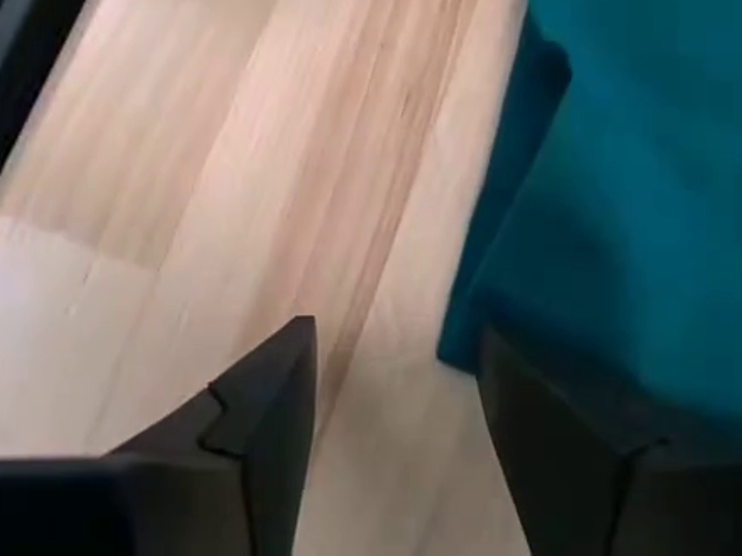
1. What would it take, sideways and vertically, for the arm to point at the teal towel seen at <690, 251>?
Right by 0.058 m, up by 0.017 m
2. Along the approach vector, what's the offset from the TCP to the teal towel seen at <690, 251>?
0.008 m
